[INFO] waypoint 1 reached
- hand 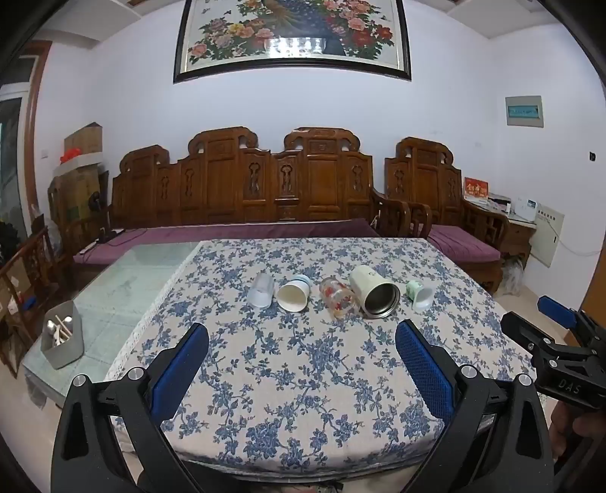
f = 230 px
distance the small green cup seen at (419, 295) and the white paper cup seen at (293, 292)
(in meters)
0.306
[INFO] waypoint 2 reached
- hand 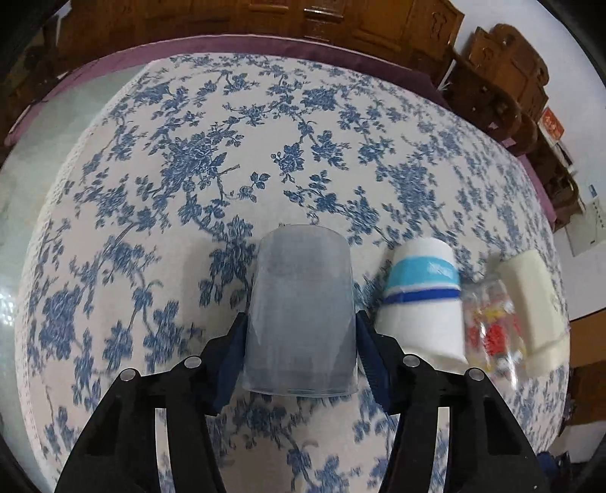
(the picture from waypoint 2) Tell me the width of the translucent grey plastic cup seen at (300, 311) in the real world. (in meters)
0.050
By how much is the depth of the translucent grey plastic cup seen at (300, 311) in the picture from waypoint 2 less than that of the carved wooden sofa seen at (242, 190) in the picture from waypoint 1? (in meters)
1.421
